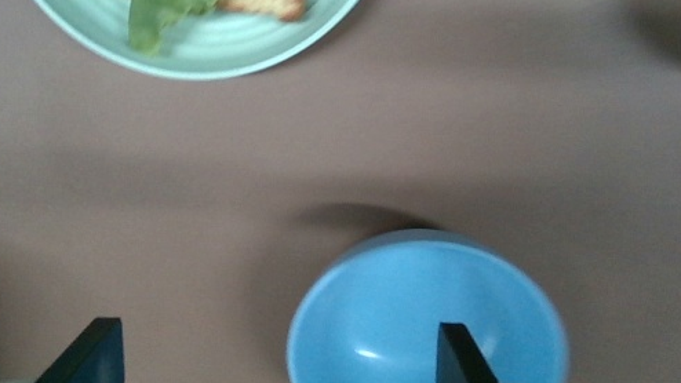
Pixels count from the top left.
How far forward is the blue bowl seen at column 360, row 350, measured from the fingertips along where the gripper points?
14.5 centimeters
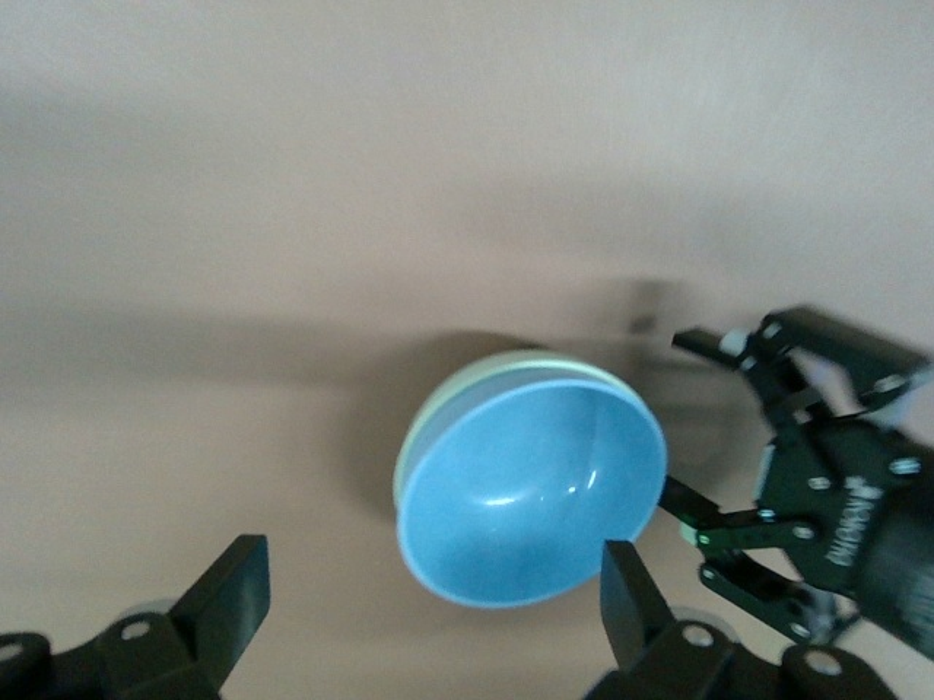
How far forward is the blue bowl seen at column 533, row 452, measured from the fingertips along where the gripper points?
14.4 centimeters
